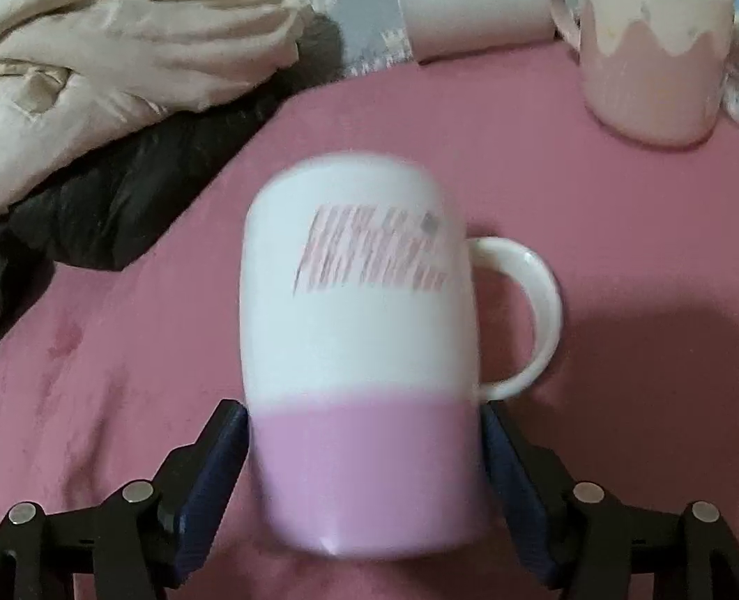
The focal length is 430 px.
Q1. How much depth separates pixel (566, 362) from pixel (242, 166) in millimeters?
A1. 152 millimeters.

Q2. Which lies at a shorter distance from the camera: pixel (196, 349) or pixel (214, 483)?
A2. Pixel (214, 483).

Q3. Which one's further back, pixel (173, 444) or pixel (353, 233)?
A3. Pixel (173, 444).

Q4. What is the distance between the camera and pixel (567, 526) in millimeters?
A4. 72 millimeters.

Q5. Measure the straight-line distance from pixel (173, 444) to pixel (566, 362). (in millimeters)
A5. 176 millimeters.

